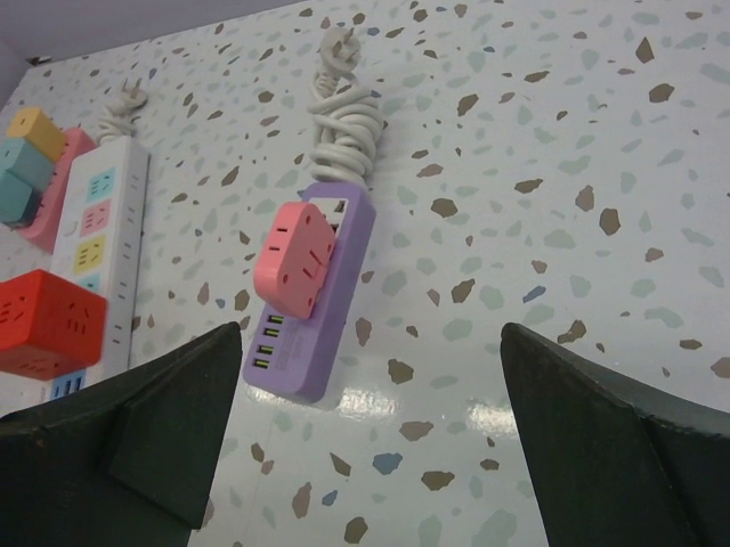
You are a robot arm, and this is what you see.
(1) Taking image rows numbered from the top, is the row of the pink adapter at column 290, row 272 minus the row of the purple power strip at column 298, row 356 positive or negative?
Solution: negative
(2) To bring the purple power strip at column 298, row 356 within the gripper's grasp, should the gripper travel toward the camera image's left side?
Solution: yes
